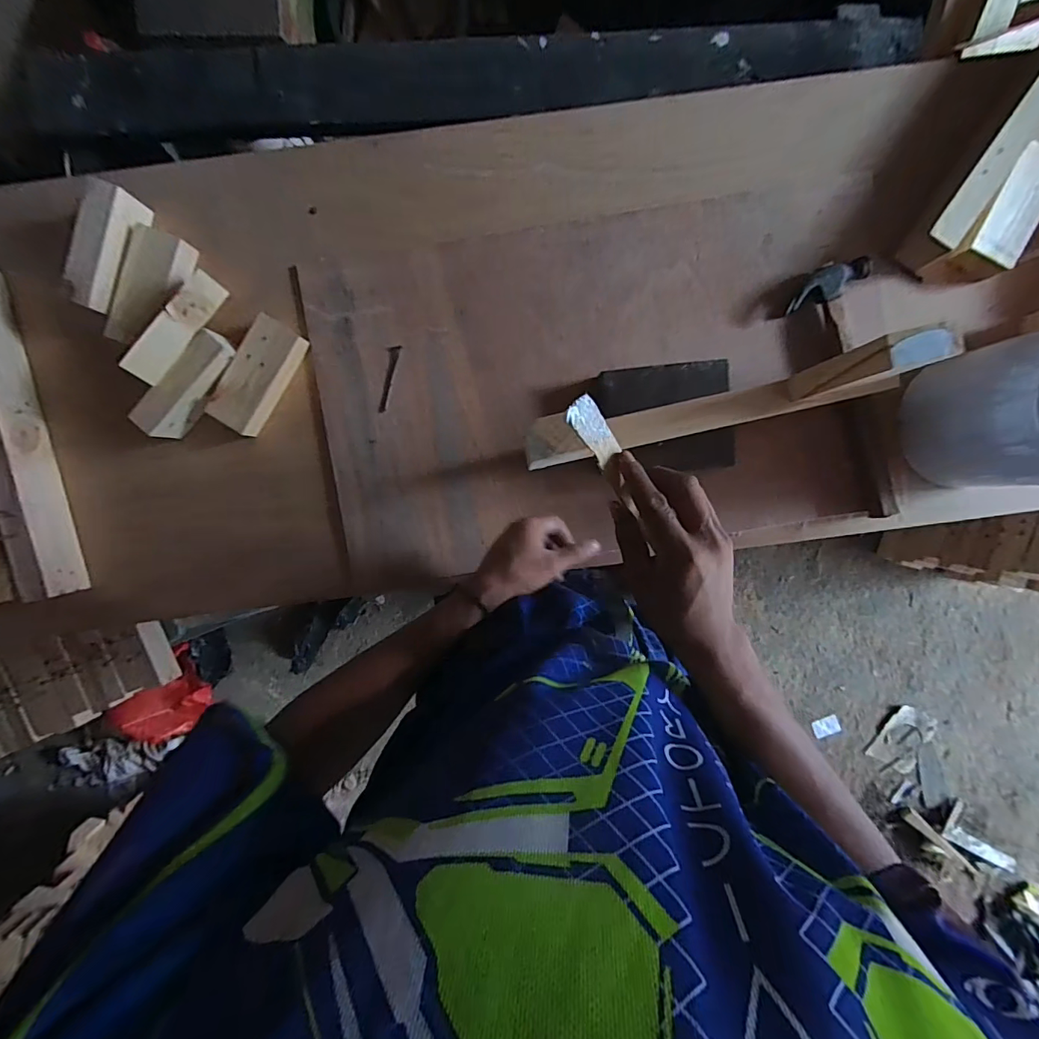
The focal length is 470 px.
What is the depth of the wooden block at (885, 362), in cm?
44.7
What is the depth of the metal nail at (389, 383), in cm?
61.3
